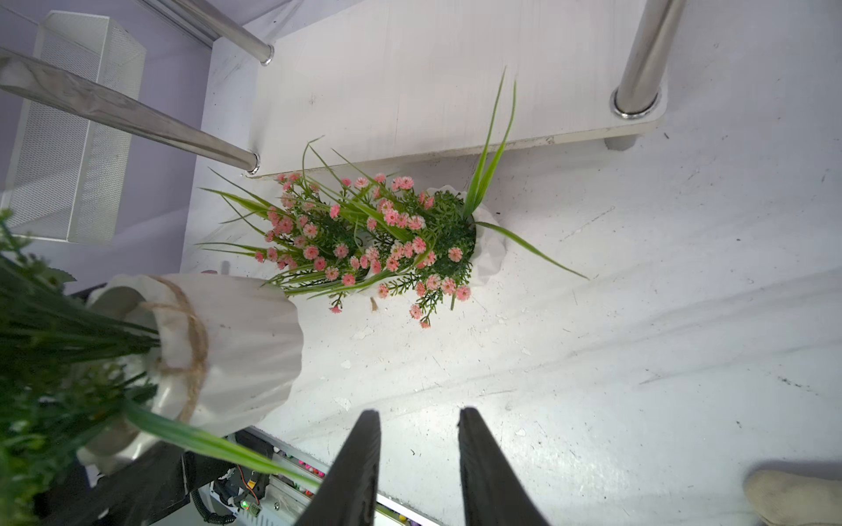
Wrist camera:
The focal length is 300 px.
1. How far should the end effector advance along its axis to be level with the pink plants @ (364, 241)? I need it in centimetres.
~15.7 cm
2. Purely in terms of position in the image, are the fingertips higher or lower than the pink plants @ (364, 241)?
lower
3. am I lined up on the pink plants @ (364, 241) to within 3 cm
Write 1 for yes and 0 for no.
0
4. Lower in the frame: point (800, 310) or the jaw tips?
the jaw tips
